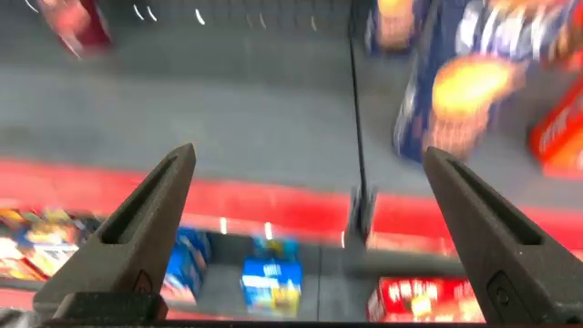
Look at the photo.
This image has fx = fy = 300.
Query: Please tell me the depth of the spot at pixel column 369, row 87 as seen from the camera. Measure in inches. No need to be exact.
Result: 13
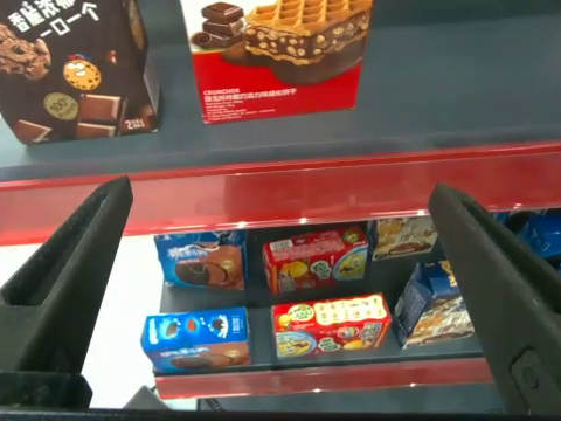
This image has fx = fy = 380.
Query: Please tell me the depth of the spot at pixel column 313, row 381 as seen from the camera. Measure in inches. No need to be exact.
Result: 22
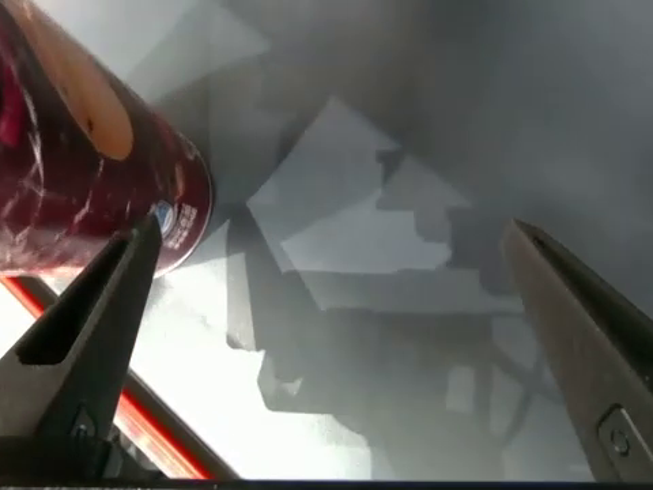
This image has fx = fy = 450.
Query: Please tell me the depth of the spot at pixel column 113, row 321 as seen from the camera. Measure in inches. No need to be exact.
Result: 3
